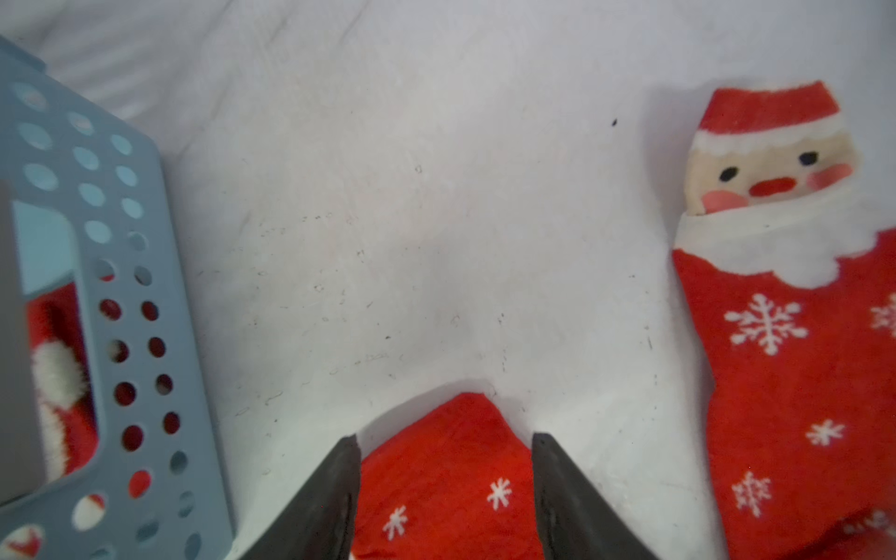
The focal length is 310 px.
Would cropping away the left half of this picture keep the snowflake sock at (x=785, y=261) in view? yes
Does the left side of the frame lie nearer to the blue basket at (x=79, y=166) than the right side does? yes
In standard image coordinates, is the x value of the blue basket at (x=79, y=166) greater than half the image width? no
